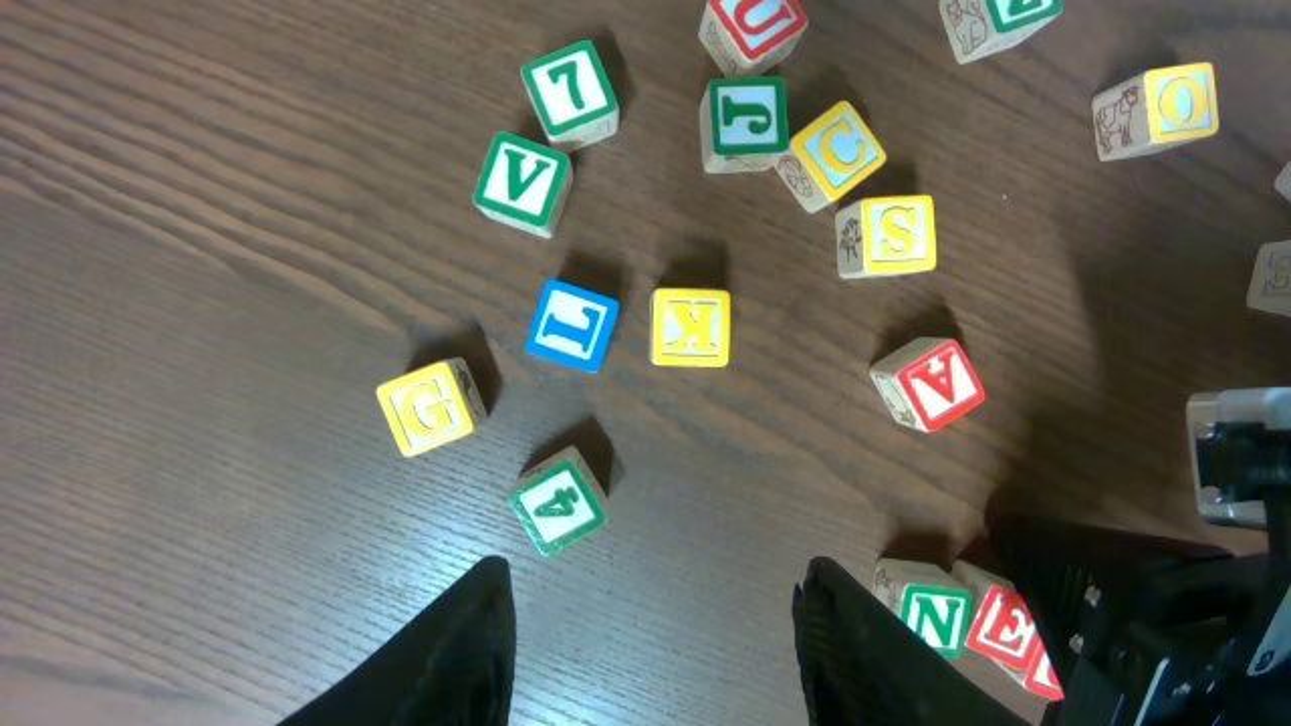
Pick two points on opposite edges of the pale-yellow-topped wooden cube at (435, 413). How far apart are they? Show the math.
Actual span ≈ 3.0 cm
Endpoints: (417, 369), (447, 442)
Span in pixels = sqrt((447 - 417)^2 + (442 - 369)^2) = 79 px
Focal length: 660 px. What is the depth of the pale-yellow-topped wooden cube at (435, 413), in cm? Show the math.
Distance = focal length * actual span / span in pixels = 660 * 3.0 / 79 = 25.1 cm
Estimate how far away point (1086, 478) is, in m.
0.30
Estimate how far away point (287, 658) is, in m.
0.29
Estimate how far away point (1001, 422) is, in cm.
29.9
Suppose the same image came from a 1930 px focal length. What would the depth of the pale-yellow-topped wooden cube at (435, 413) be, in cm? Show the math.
Distance = focal length * actual span / span in pixels = 1930 * 3.0 / 79 = 73.3 cm
